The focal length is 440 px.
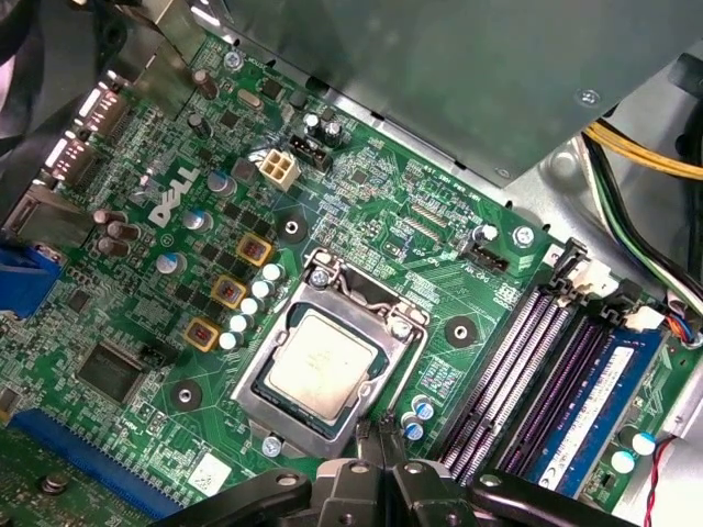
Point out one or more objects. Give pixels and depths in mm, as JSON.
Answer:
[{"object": "metal-framed socket", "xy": [271, 361], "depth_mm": 159}, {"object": "green motherboard", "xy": [142, 320], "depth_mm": 166}, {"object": "grey power supply", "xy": [461, 78], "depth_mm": 123}, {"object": "cpu", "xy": [321, 363], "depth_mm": 159}]

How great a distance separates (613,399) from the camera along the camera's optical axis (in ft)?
0.439

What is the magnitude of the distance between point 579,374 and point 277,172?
0.130m

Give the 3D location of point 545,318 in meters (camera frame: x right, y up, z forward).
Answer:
(0.071, -0.018, 0.159)

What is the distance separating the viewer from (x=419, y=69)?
0.131 metres

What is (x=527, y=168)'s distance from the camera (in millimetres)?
149

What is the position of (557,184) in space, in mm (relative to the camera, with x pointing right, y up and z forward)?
(84, 34, 176)

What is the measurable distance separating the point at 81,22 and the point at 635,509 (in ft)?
0.781

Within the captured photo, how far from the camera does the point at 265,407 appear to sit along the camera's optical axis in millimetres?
158

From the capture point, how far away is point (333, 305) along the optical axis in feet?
0.526

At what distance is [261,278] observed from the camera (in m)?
0.161

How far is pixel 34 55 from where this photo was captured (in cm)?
10.8

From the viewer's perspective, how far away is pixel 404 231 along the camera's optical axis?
0.549ft

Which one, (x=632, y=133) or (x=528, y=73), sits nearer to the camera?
(x=528, y=73)

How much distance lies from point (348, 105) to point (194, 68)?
63 mm

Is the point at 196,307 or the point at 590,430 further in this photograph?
the point at 196,307

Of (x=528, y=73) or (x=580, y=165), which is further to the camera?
(x=580, y=165)

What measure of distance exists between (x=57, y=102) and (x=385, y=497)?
0.134 metres
